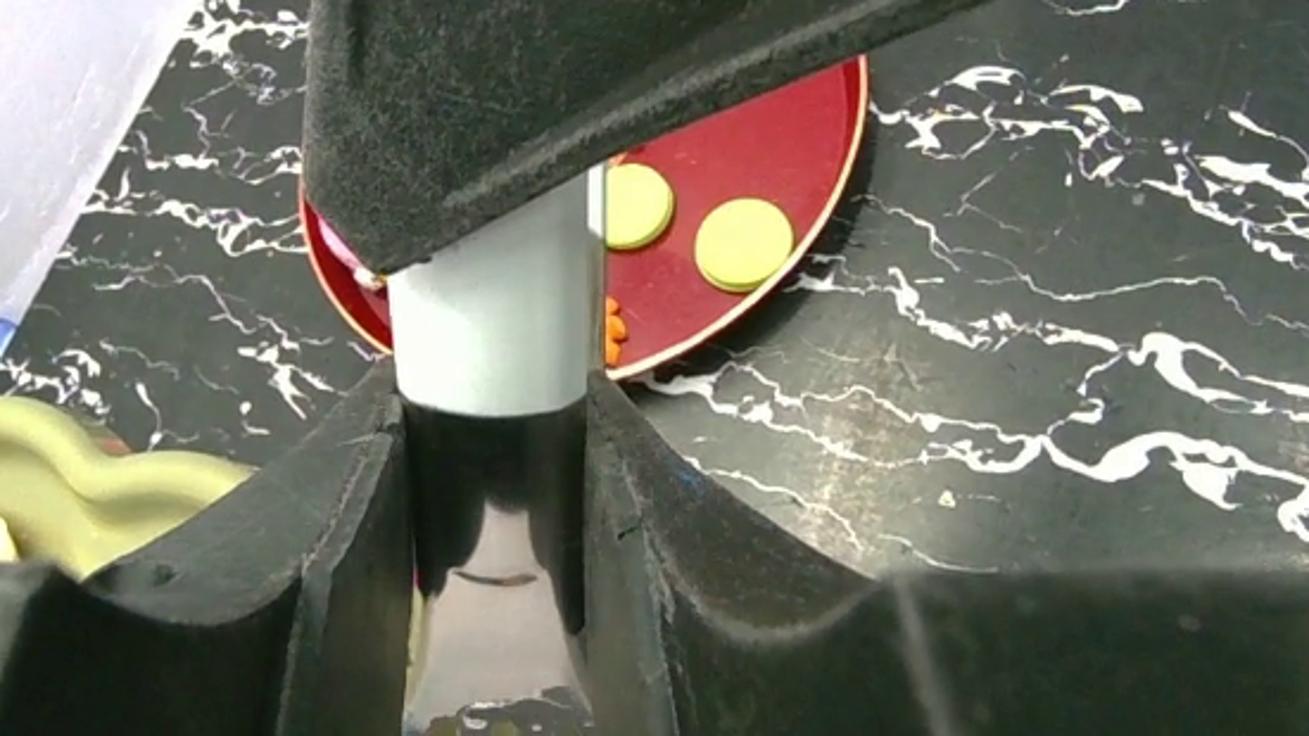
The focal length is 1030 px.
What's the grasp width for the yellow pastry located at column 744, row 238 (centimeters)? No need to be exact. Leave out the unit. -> 5
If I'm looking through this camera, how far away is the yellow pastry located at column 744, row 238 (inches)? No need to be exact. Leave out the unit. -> 19
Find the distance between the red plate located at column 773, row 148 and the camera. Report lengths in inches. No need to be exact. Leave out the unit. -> 20
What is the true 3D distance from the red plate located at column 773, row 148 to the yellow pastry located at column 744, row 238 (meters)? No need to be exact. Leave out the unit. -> 0.05
